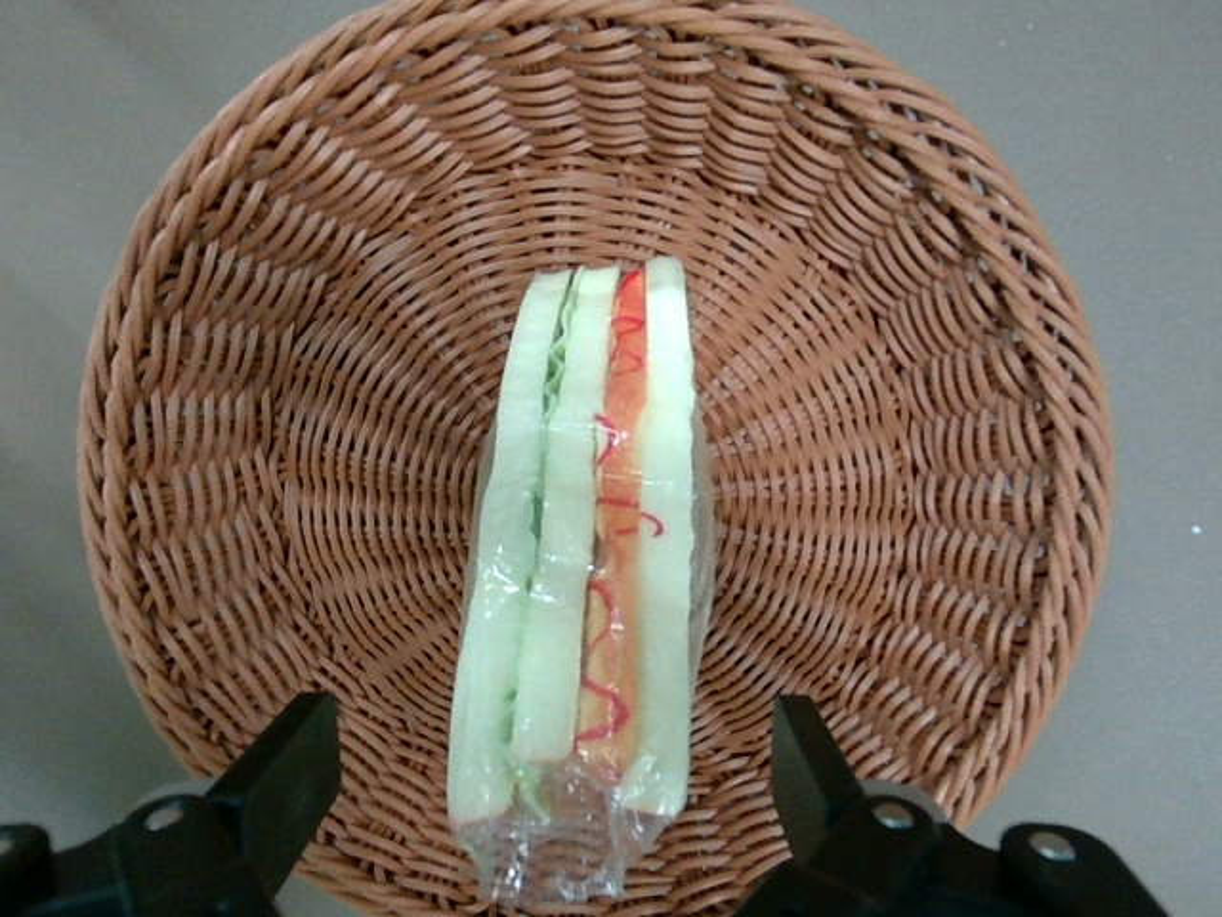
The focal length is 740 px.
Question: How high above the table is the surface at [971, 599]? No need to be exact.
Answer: 4 cm

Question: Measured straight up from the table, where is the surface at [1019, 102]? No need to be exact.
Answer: 0 cm

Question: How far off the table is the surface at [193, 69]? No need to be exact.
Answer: 0 cm

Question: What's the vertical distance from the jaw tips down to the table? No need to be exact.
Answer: 11 cm

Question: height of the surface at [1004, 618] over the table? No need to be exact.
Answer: 5 cm

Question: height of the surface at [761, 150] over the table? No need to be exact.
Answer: 3 cm

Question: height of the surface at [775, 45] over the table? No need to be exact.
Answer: 6 cm

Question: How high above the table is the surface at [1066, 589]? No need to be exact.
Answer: 6 cm

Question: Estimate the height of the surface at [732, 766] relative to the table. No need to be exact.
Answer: 2 cm

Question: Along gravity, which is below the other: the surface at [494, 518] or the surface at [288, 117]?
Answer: the surface at [288, 117]

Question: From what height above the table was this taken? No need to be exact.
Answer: 26 cm

